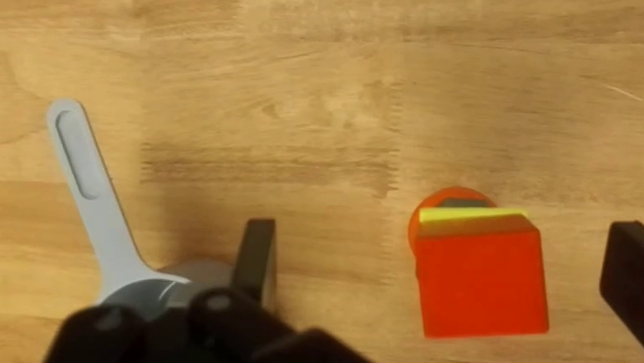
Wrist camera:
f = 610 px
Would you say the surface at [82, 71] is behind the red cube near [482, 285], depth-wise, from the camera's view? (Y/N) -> Y
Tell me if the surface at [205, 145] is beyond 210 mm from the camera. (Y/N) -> Y
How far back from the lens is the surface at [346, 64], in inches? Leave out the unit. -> 11.9
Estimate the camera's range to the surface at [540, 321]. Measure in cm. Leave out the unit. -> 16.0
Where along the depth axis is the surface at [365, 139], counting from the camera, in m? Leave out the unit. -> 0.305
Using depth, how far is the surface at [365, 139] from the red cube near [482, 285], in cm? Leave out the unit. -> 15.2
